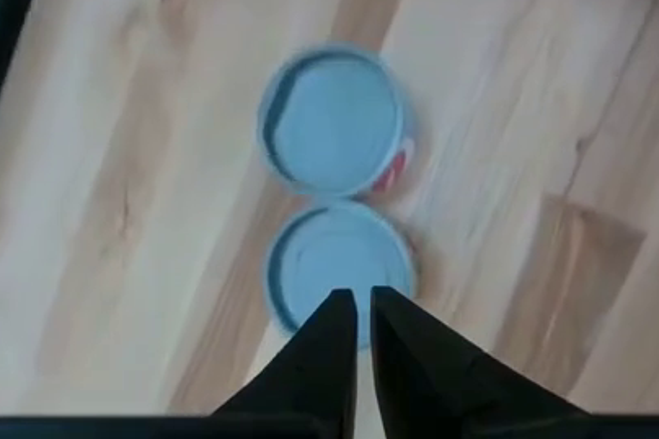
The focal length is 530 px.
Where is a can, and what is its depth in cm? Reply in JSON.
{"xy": [335, 115], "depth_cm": 23.0}
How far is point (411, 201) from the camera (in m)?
0.238
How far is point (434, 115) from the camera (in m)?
0.235
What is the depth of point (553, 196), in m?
0.217
